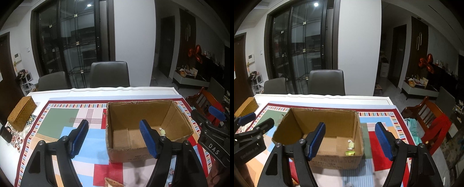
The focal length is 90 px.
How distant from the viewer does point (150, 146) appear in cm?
7.4

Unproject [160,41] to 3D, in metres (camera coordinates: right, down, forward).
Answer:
(1.747, -2.132, 2.534)

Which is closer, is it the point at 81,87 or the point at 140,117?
the point at 140,117

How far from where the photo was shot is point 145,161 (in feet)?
0.767

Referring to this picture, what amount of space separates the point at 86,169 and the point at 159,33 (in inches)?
150.94

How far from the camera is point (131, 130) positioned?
341 millimetres

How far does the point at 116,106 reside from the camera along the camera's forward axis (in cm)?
26.9

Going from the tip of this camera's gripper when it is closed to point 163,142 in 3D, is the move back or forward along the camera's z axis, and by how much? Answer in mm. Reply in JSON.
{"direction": "back", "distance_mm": 64}

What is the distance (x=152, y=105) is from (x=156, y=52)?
11.336 ft

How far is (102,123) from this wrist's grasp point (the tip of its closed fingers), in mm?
270

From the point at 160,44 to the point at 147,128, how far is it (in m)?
3.627

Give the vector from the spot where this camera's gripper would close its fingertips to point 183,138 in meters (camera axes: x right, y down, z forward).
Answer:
(0.171, 0.065, 0.019)

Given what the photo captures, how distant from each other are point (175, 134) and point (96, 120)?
0.337m

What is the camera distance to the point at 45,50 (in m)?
1.135

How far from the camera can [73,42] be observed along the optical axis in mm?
1103

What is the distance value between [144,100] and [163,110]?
21.3 centimetres

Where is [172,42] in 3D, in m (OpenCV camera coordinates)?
(1.745, -1.673, 1.828)

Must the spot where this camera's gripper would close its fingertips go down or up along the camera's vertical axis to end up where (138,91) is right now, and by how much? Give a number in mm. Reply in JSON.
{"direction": "up", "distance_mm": 81}

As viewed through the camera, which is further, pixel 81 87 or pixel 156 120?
pixel 81 87

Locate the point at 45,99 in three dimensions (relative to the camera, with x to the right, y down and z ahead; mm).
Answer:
(-541, 11, 544)

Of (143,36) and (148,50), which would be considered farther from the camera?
(148,50)

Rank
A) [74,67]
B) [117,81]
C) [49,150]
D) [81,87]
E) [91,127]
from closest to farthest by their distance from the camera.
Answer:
[49,150], [91,127], [117,81], [74,67], [81,87]

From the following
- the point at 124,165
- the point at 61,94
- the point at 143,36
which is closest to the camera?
the point at 124,165

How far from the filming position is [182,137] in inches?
5.78

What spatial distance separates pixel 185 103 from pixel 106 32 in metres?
1.281

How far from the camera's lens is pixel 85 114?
0.427m

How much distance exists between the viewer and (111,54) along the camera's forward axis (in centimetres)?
116.4
